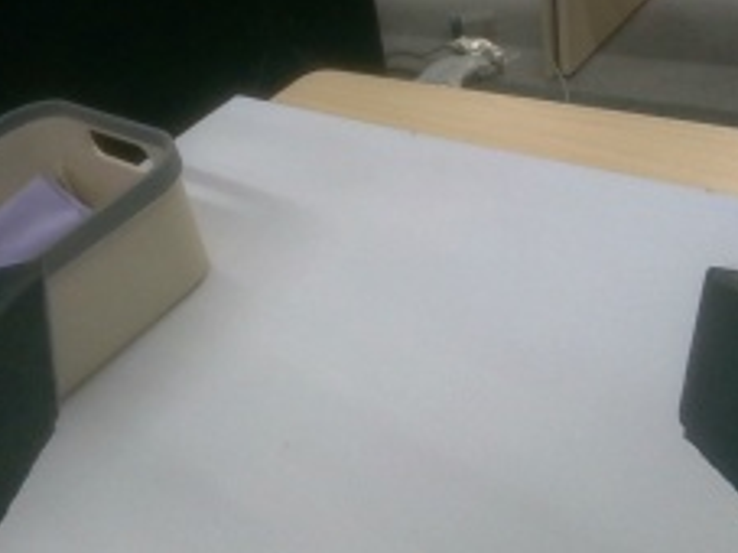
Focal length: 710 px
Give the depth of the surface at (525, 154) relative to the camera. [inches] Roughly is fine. I'd estimate 20 inches.
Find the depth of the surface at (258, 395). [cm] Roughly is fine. 36 centimeters, roughly.
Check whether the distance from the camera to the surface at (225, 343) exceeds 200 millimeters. Yes
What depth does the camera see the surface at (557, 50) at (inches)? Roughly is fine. That's 72 inches.
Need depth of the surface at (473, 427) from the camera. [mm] Looks like 321 millimeters.
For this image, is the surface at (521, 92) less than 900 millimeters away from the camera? No
